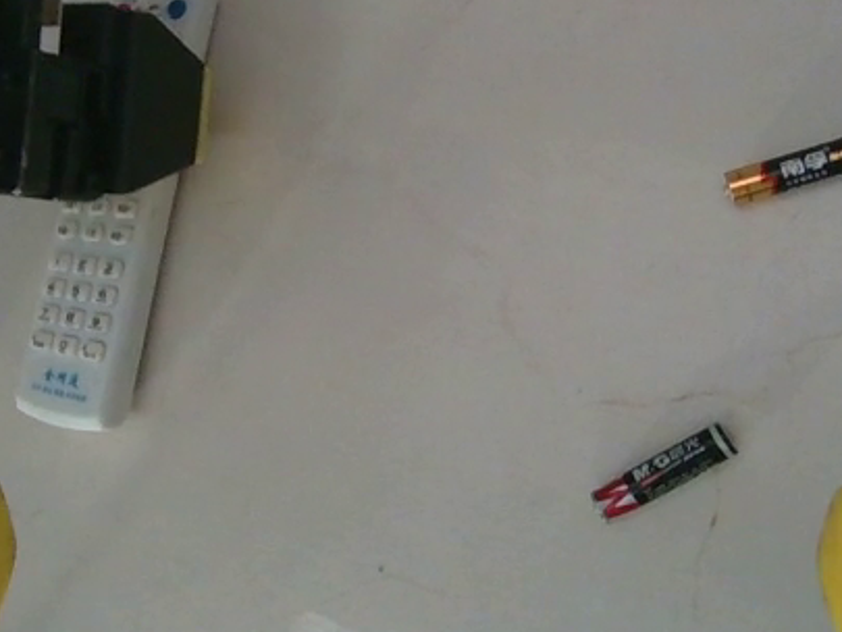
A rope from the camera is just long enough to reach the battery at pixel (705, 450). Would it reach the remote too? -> No.
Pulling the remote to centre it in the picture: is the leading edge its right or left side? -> Right.
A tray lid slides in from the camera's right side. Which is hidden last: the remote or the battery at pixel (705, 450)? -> The remote.
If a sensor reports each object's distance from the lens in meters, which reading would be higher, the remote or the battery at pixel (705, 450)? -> The remote.
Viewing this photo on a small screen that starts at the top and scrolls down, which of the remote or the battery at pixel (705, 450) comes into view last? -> The battery.
